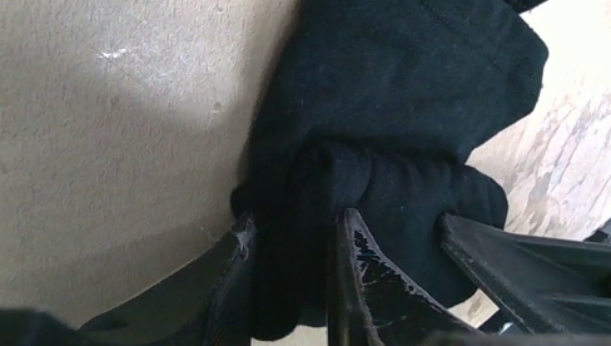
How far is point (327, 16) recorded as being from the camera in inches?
5.34

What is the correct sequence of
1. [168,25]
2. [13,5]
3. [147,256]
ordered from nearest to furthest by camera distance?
1. [13,5]
2. [168,25]
3. [147,256]

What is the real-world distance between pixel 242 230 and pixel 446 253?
0.085 m

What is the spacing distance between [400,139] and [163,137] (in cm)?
7.5

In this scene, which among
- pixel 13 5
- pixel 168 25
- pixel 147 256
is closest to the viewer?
pixel 13 5

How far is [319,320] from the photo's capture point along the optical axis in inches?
6.31

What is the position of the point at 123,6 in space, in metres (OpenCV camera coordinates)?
(-0.036, -0.033, 0.106)

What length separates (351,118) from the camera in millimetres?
152

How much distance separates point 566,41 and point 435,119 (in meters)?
0.121

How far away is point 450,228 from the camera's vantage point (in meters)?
0.167

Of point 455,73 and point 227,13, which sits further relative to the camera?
point 455,73

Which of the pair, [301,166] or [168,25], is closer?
[168,25]

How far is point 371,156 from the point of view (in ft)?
0.514

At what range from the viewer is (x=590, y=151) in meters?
0.339

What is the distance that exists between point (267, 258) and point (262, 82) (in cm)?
4.6

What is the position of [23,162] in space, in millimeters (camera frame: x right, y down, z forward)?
(-55, -2, 108)

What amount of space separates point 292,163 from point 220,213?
0.024m

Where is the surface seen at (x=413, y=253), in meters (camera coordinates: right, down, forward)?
(0.035, 0.026, 0.173)

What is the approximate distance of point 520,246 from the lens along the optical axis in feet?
0.581

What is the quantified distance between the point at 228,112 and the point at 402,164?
5.9 cm

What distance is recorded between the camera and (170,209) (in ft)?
0.448

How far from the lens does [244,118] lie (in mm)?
140

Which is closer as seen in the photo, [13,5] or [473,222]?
[13,5]
